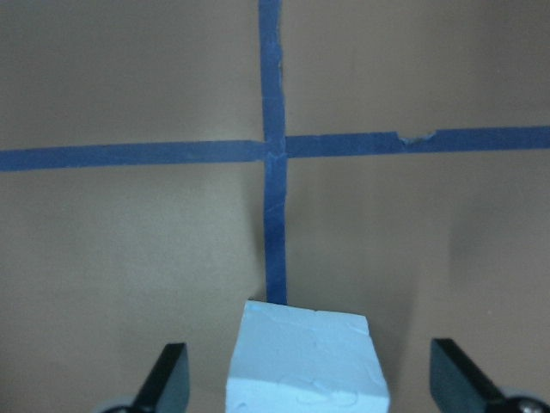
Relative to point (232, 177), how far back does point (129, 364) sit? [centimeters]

2.9 centimetres.

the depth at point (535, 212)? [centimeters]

18.0 centimetres.

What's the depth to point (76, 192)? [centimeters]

19.2 centimetres.

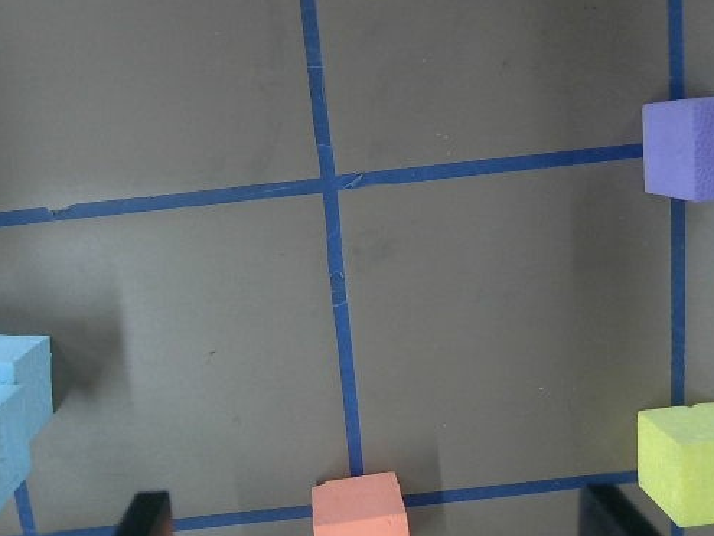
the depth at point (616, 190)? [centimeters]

46.5 centimetres.

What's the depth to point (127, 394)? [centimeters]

46.9 centimetres.

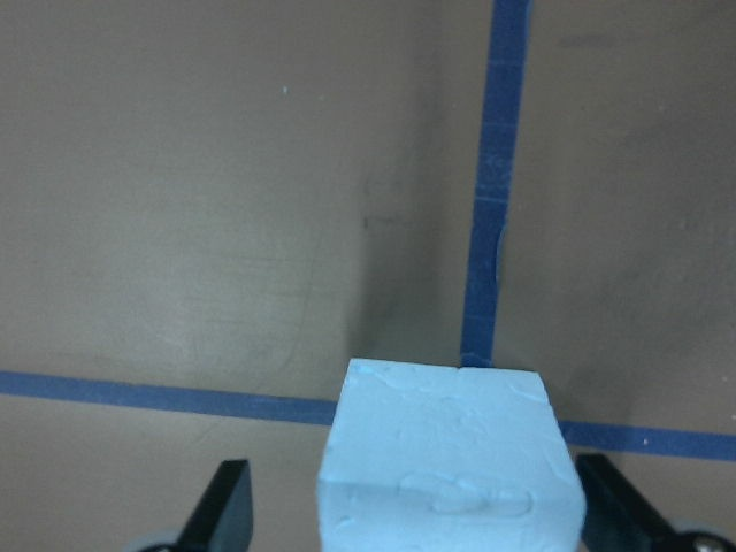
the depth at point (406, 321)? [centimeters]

17.0 centimetres.

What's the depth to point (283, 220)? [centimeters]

16.4 centimetres.

